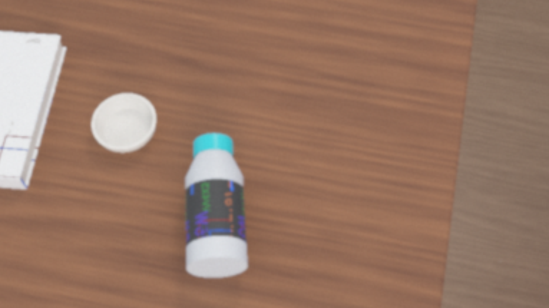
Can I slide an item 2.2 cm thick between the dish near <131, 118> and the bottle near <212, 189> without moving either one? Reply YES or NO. YES.
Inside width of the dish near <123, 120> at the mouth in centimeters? 4.7 cm.
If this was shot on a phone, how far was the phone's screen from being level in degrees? 27°.
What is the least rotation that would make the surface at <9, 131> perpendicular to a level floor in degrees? 90°.
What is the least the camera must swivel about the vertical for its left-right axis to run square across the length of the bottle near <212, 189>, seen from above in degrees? 0°.
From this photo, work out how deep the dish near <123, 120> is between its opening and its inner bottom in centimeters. 1.3 cm.
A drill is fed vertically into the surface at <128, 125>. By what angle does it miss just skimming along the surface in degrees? 90°.
